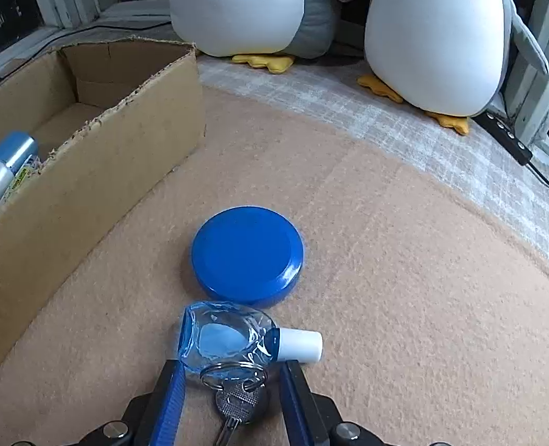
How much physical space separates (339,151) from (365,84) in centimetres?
10.8

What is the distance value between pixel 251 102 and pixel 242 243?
136 millimetres

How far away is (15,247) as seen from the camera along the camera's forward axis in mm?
96

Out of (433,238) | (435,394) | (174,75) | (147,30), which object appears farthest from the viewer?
(147,30)

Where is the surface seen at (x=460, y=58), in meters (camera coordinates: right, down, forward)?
(0.140, -0.129, 0.190)

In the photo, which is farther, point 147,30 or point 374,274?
point 147,30

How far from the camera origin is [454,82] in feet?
0.68

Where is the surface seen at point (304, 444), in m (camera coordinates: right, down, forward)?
(0.009, 0.054, 0.067)

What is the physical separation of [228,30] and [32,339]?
27.9cm

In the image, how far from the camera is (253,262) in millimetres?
137

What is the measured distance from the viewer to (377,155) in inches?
8.04

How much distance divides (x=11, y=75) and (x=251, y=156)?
21.0 centimetres

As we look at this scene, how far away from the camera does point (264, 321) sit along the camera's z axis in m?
0.12

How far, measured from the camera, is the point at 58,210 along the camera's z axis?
0.369 ft

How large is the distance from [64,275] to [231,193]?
0.322ft

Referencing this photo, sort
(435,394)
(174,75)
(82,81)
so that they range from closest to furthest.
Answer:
(435,394) < (174,75) < (82,81)

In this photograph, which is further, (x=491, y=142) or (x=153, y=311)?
(x=491, y=142)

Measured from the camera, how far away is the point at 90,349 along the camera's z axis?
119 mm

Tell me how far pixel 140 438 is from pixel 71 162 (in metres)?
0.10

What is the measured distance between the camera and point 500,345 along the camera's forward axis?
0.426 ft

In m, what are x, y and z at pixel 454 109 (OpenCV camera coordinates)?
(0.149, -0.099, 0.227)

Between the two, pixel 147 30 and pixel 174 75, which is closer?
pixel 174 75

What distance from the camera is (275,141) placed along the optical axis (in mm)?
206
